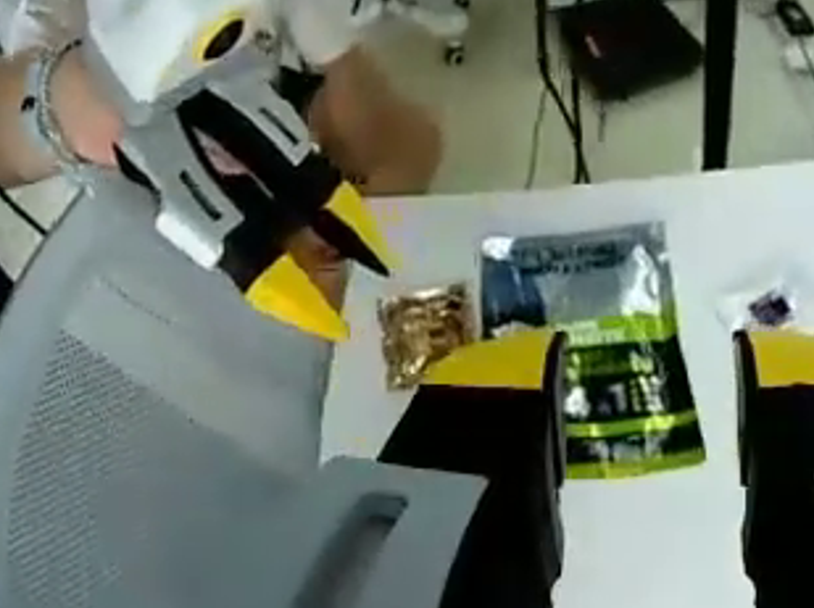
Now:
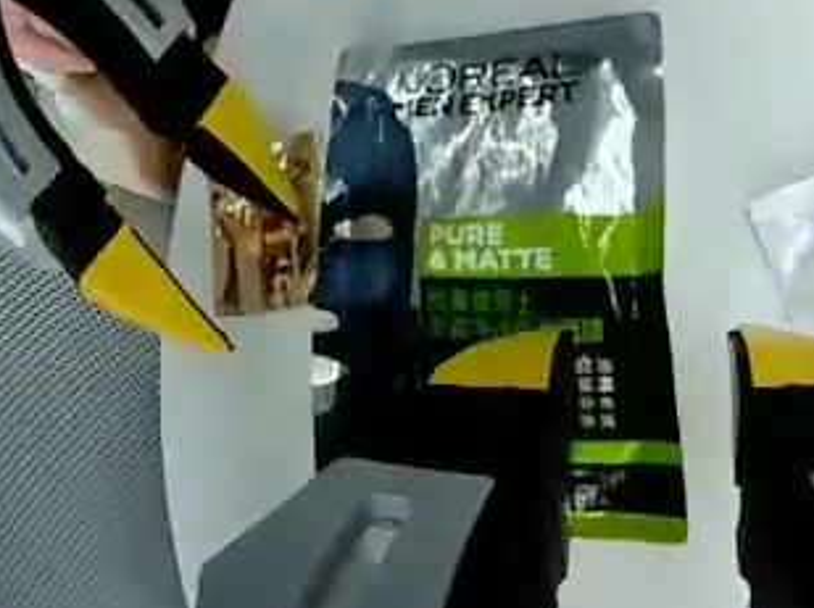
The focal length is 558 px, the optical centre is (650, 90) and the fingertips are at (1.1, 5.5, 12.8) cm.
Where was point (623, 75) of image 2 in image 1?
[648, 252]
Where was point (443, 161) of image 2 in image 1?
[554, 296]
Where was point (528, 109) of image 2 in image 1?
[595, 270]
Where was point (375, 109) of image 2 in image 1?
[508, 271]
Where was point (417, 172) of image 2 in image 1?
[543, 302]
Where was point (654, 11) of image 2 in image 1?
[661, 220]
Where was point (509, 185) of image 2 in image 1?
[592, 306]
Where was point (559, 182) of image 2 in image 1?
[618, 303]
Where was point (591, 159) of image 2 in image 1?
[633, 292]
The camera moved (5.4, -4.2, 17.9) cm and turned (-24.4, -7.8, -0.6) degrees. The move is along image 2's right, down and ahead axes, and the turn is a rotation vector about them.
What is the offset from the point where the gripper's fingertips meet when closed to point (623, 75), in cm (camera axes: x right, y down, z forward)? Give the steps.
Match in image 1: (648, 252)
Lens distortion: small
With the camera's turn undone = (648, 252) rotated by (24.4, 7.8, 0.6) degrees = (724, 10)
Shift in x = 724 - 623 = 101 px
Pixels from centre = 724 - 650 = 74 px
Depth = (focal length × move right - pixels from centre × move ahead) / shift = (558 × 5.4 - 74 × 17.9) / 101 = (3013.2 - 1324.6) / 101 = 1688.6 / 101 = 16.7 cm
Right of the camera = (x - centre x) × depth / focal length = (623 - 650) × 16.7 / 558 = -0.8 cm
Down from the camera = (y - centre y) × depth / focal length = (75 - 90) × 16.7 / 558 = -0.4 cm
From the fingertips = (right, down, depth) - fingertips = (-0.8, -0.4, 16.7) - (1.1, 5.5, 12.8) = (-1.9, -5.9, 3.9) cm
If I closed now, would that point be between the fingertips? no
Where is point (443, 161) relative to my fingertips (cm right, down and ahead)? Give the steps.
Match in image 1: (554, 296)
Lens distortion: small
With the camera's turn undone = (554, 296) rotated by (24.4, 7.8, 0.6) degrees = (635, 48)
Shift in x = 635 - 443 = 192 px
Pixels from centre = 635 - 650 = -15 px
Depth = (focal length × move right - pixels from centre × move ahead) / shift = (558 × 5.4 - (-15) × 17.9) / 192 = (3013.2 - (-268.5)) / 192 = 3281.7 / 192 = 17.1 cm
Right of the camera ≈ -6.7 cm
Down from the camera ≈ 2.3 cm
From the fingertips = (right, down, depth) - fingertips = (-6.7, 2.3, 17.1) - (1.1, 5.5, 12.8) = (-7.8, -3.2, 4.3) cm
If I closed now, would that point be between the fingertips? no
